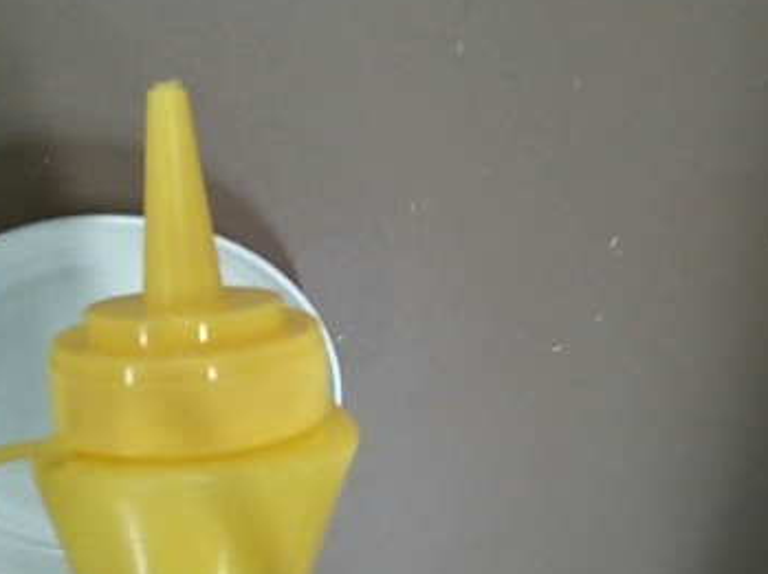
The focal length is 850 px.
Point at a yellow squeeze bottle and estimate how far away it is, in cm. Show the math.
Location: (207, 436)
Edge pixels: (37, 465), (321, 537)
Size in pixels = sqrt((321 - 37)^2 + (537 - 465)^2) = 293 px
Actual size ≈ 3.3 cm
Distance = focal length * actual size / size in pixels = 850 * 3.3 / 293 = 9.6 cm
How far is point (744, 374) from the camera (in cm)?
46.7
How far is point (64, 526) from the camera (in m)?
0.10
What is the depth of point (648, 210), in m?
0.39
